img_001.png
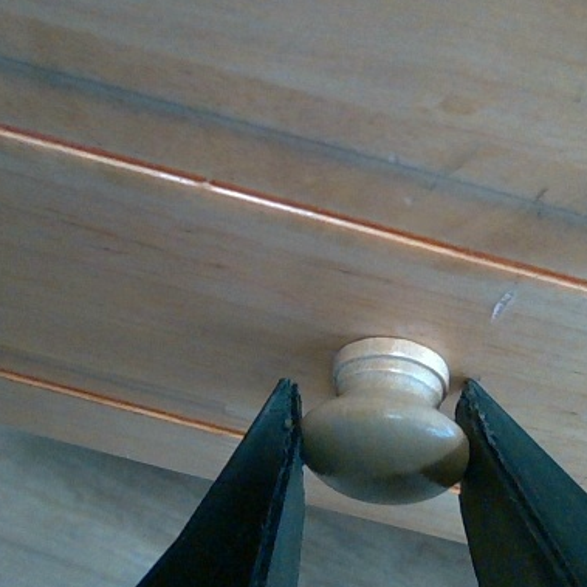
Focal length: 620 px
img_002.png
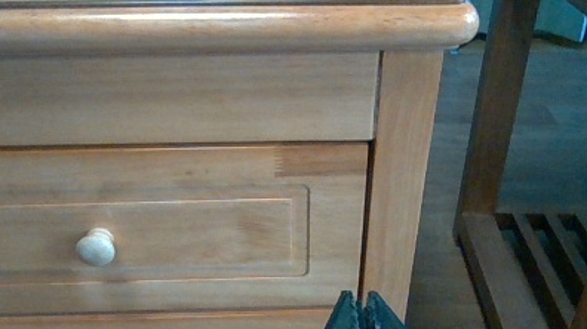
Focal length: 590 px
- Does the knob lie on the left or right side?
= left
